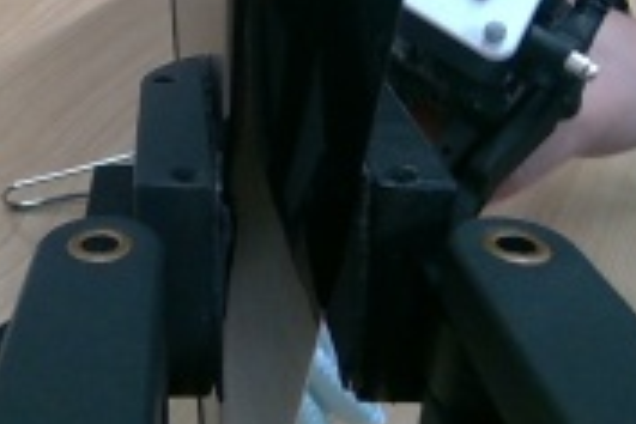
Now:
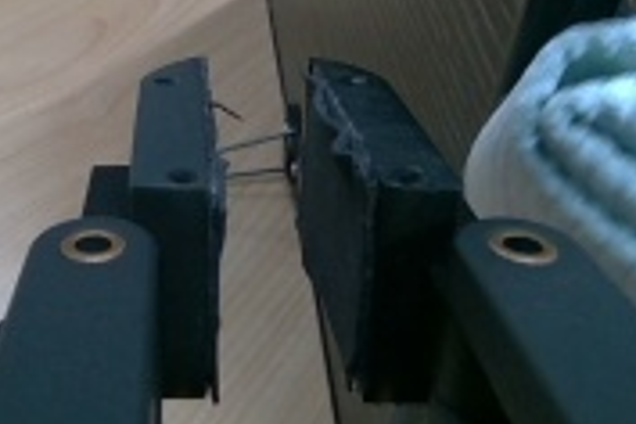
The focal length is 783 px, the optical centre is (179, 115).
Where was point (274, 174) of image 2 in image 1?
hidden
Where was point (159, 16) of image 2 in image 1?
[46, 5]
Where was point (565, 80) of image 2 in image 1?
moved
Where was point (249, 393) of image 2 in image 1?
out of view
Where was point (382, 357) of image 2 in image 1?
on the gripper
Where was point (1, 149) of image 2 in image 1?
out of view
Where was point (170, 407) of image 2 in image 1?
out of view
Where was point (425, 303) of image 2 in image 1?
on the gripper
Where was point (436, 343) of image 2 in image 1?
on the gripper
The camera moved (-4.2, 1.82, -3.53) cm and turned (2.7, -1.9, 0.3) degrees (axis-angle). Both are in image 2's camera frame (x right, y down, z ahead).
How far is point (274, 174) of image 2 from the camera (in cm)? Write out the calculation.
In image 1: hidden, so can't triangulate
Depth ≈ 36.4 cm
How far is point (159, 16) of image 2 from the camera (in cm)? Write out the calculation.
In image 1: (46, 5)
Lens distortion: small
Without the rotation = (46, 5) rotated by (-2.7, 1.9, -0.3) degrees = (73, 43)
Shift in x = 73 - 159 = -86 px
Pixels from centre = 73 - 179 = -106 px
Depth = (focal length * move right - pixels from centre * move ahead) / shift = (783 * (-4.2) - (-106) * (-3.53)) / (-86) = (-3288.6 - 374.18) / (-86) = -3662.78 / (-86) = 42.6 cm
